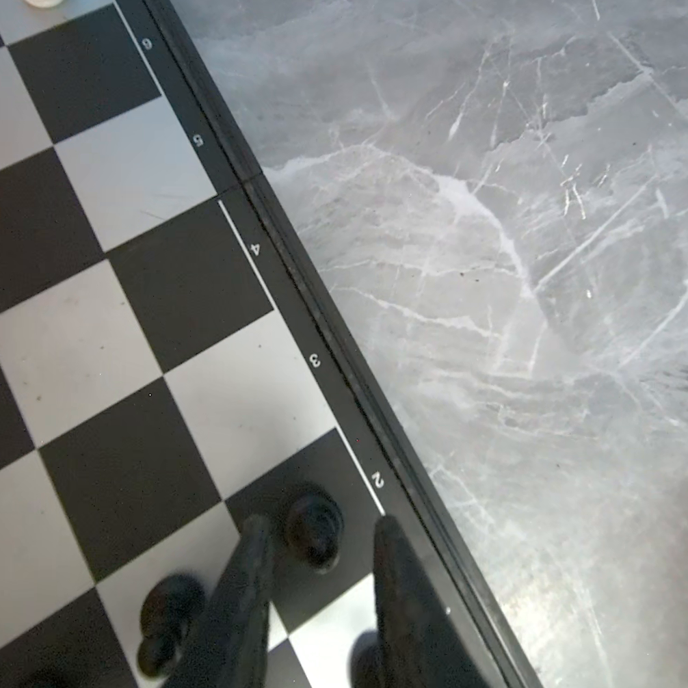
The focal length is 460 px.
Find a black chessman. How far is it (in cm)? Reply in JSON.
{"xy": [315, 521], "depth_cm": 12.0}
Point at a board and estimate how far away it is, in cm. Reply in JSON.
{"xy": [23, 362], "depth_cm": 12.5}
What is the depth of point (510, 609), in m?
0.145
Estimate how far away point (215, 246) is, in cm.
13.8
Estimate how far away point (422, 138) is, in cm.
17.5
